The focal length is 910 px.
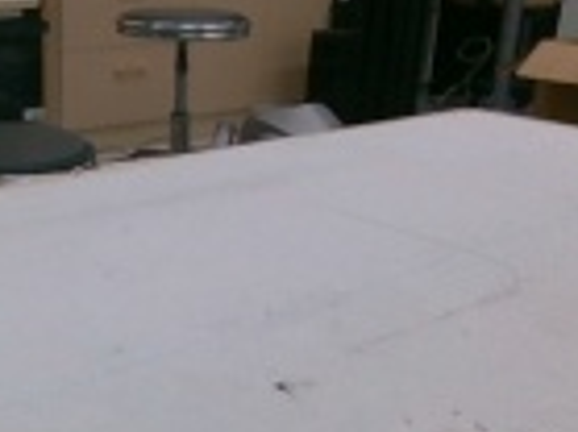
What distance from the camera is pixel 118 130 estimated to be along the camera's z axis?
317.4 centimetres

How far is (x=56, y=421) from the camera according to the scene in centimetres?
25.2

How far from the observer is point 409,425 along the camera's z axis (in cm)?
27.5

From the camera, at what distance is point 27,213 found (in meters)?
0.438

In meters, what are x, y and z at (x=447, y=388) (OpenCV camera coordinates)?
(0.049, 0.055, 0.299)

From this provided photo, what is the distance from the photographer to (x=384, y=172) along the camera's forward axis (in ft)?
1.871

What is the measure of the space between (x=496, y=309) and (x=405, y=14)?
4.653 ft

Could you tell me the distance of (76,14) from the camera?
9.615 ft

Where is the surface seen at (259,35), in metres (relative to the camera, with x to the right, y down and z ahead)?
(-0.127, -0.681, 3.523)

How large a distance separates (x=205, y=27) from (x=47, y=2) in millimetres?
962

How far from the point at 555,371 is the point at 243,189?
22.8cm

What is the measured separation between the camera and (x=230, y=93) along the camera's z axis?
3.499 meters

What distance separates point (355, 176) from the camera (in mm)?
551

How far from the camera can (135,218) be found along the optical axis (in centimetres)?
44.3

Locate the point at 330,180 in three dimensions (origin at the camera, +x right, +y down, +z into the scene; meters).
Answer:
(0.021, -0.020, 0.540)

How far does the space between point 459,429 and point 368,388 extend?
0.105 feet
